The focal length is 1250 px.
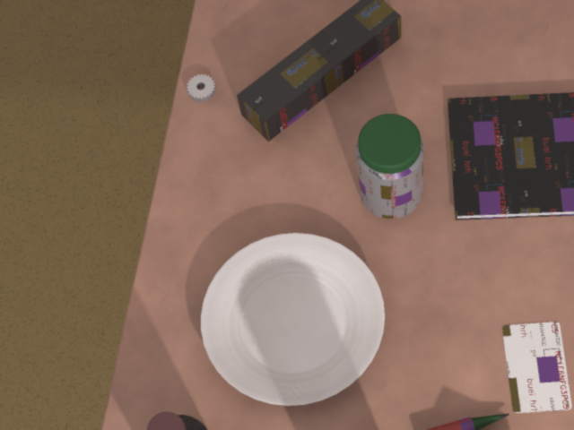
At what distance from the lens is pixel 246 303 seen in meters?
1.215

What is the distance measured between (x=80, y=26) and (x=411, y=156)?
1.289 meters

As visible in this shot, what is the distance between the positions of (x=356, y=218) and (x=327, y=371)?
166 mm

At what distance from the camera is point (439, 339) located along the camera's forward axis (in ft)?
3.891

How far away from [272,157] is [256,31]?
0.516 feet

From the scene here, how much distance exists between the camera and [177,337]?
1211 millimetres

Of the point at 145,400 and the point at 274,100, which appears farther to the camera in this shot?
the point at 274,100

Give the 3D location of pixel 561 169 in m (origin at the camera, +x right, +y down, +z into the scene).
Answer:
(0.273, -0.045, 1.241)

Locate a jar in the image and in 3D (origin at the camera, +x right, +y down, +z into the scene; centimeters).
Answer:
(390, 166), at (9.5, -4.5, 114.8)

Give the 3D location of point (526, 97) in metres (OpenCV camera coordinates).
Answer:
(0.246, -0.121, 1.281)

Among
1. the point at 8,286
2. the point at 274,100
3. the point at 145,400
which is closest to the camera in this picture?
the point at 145,400

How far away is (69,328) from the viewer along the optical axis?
204.1 cm

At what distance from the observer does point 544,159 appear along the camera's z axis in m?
1.248

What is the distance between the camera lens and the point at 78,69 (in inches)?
89.07

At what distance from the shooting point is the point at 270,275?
1223 mm

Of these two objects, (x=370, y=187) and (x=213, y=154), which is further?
(x=213, y=154)

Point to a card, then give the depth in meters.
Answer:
(536, 367), 1.164 meters

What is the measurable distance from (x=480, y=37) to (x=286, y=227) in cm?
29.9

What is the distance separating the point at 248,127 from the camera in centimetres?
130.7
